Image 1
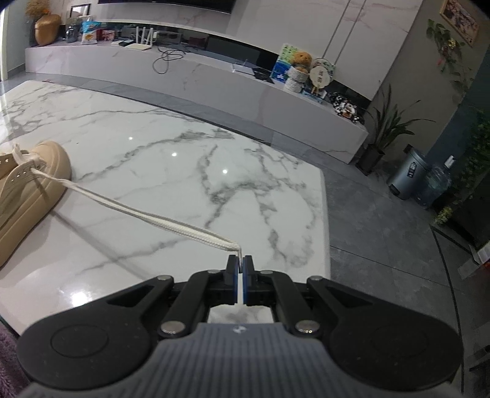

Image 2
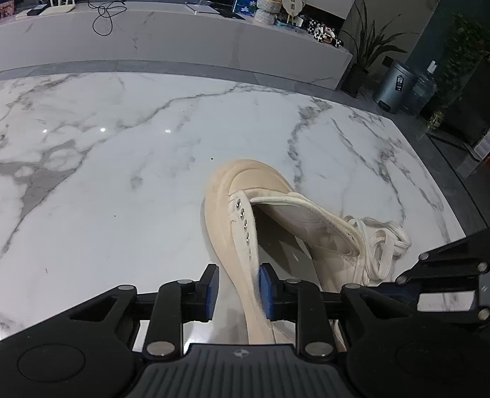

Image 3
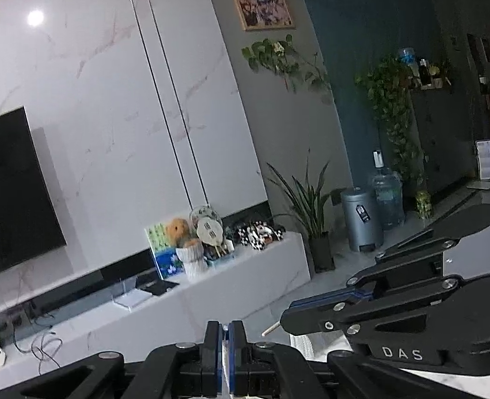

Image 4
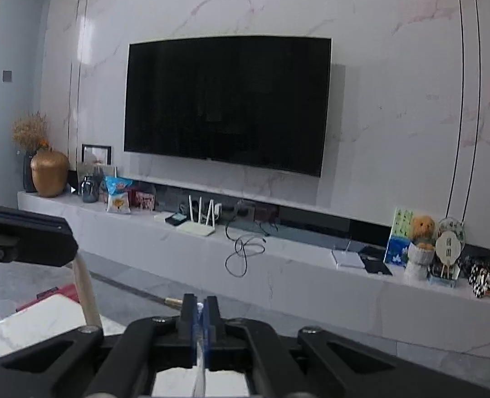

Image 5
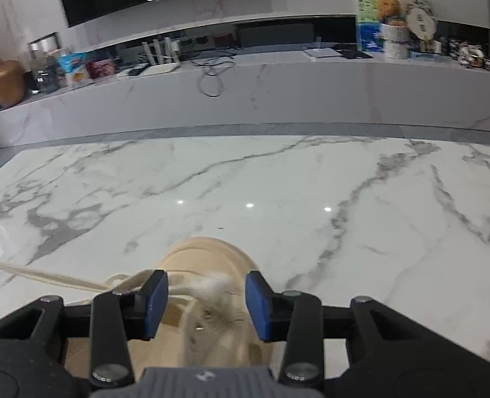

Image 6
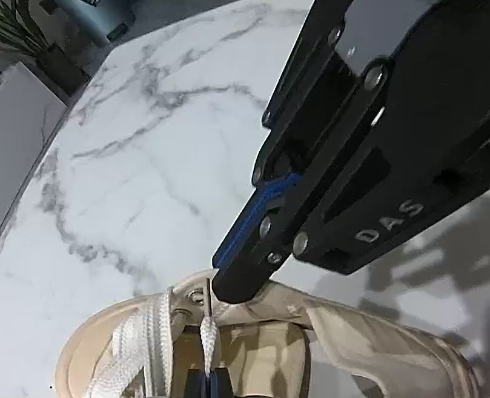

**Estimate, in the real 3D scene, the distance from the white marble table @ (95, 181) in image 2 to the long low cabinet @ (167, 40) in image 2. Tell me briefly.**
That's roughly 128.2 centimetres.

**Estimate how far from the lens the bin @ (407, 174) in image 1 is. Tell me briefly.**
147.3 centimetres from the camera.

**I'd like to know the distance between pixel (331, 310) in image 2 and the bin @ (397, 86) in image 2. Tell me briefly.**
Estimated: 219.1 centimetres.

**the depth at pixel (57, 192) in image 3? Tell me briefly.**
Maybe 157.3 centimetres.

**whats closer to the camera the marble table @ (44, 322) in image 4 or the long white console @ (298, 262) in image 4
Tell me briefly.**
That's the marble table.

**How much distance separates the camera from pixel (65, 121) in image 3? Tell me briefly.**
Roughly 158.2 centimetres from the viewpoint.

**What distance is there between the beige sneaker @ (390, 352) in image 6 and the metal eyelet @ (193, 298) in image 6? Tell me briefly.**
That's roughly 8.6 centimetres.

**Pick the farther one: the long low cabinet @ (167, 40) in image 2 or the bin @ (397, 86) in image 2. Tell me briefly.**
The farther one is the bin.

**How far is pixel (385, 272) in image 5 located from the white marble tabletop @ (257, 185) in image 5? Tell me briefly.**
It's about 20.4 centimetres.

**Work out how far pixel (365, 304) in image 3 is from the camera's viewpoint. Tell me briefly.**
Estimated at 15.4 centimetres.

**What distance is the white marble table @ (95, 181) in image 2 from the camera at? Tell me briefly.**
The depth is 28.0 centimetres.

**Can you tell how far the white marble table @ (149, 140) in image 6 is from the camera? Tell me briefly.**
I'd estimate 47.8 centimetres.

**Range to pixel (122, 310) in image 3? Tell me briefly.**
Somewhere near 155.8 centimetres.

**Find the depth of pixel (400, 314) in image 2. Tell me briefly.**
Depth: 7.0 centimetres.

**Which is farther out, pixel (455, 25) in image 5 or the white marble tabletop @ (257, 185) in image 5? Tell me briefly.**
Pixel (455, 25) in image 5 is further away.

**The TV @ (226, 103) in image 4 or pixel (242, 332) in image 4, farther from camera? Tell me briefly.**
The TV @ (226, 103) in image 4.

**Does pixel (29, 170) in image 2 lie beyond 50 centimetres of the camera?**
no

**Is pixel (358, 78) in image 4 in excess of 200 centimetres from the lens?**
no

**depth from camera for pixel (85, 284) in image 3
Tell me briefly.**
I'd estimate 164.7 centimetres.

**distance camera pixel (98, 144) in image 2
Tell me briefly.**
I'd estimate 31.6 centimetres.

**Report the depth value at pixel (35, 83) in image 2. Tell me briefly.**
I'd estimate 36.2 centimetres.

